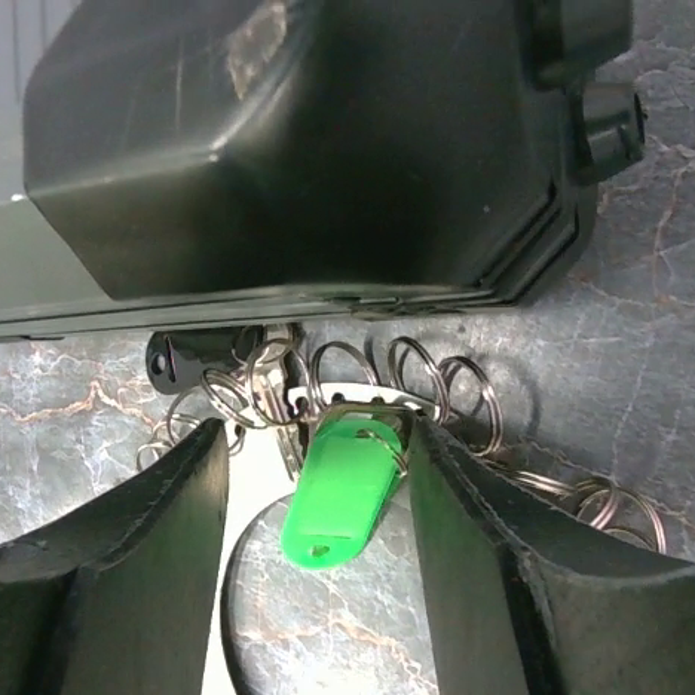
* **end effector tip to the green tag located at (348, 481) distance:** 0.5 inches.
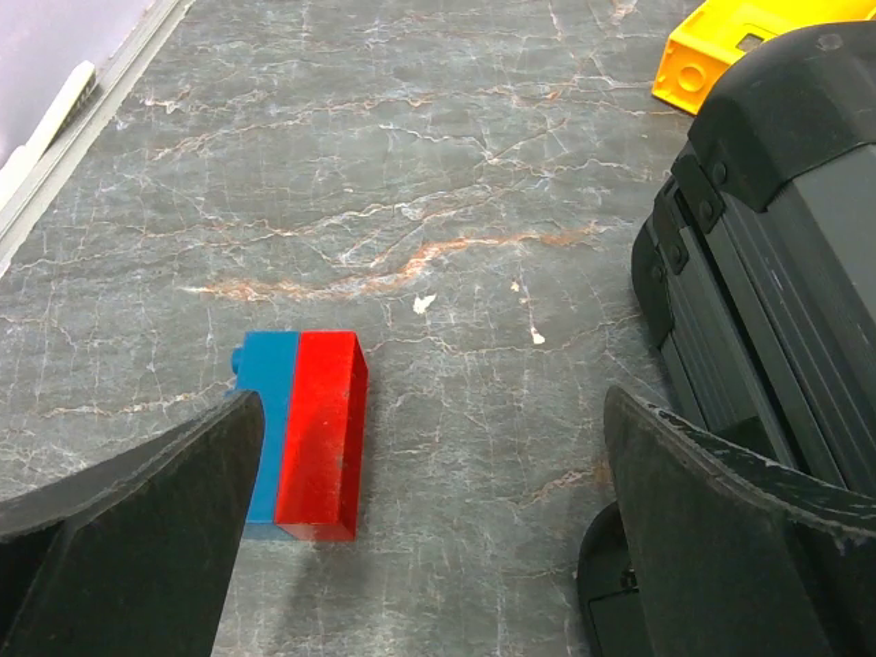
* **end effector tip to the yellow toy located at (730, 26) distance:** 11.1 inches.
